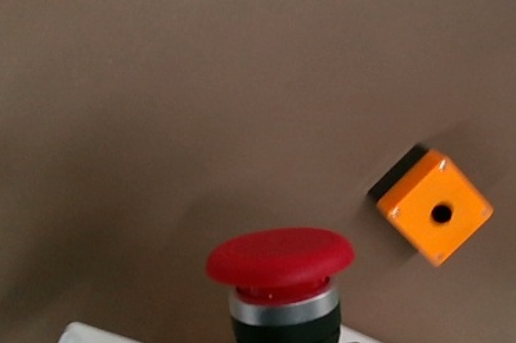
Input: Would the horizontal pixel coordinate of the centre be smaller than that of the small orange box at (426, 197)?
Output: yes
Input: If only the right half of the picture were kept, would the small orange box at (426, 197) be cropped out?
Output: no
